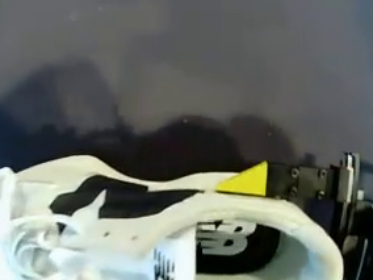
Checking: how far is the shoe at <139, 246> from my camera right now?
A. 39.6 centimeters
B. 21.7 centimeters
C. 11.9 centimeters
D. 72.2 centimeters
C
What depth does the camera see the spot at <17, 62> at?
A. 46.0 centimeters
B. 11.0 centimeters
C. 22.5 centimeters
C
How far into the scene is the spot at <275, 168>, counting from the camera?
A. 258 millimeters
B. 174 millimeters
B
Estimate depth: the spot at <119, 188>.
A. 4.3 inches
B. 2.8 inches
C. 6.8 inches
C
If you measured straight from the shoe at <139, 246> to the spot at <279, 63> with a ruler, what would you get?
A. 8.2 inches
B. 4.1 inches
A
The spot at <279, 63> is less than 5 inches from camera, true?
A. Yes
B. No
B
